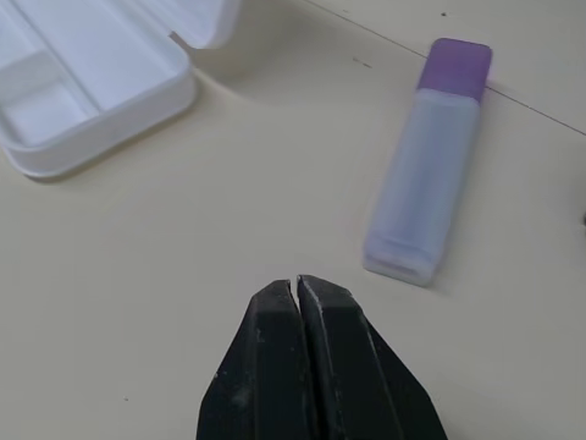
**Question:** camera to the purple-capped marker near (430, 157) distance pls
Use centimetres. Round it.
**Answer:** 21

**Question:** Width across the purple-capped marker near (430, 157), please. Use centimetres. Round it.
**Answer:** 3

